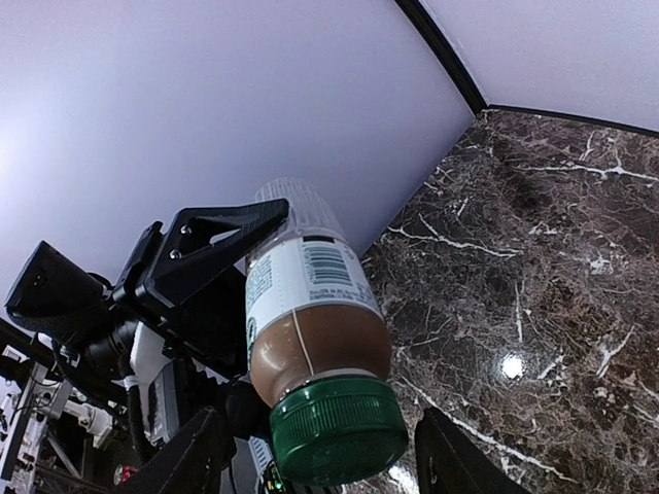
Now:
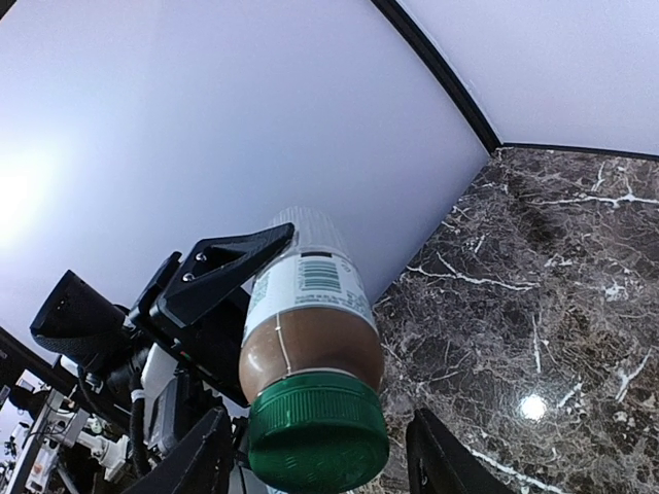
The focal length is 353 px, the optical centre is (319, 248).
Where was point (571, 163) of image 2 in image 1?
[560, 129]
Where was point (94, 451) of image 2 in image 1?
[81, 419]
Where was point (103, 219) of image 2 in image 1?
[77, 186]
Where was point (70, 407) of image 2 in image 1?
[55, 375]
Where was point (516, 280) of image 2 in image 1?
[499, 246]
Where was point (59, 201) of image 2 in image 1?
[31, 170]
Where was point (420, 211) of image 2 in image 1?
[402, 171]
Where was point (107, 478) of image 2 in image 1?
[96, 445]
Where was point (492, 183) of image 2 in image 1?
[477, 145]
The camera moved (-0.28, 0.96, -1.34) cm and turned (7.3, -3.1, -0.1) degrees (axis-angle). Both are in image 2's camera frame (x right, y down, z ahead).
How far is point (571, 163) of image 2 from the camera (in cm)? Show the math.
In image 1: (560, 129)
Lens distortion: too large to triangulate
Depth ≈ 50.7 cm
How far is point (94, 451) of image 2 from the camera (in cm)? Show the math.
In image 1: (81, 419)
Lens distortion: too large to triangulate
Depth ≈ 95.4 cm
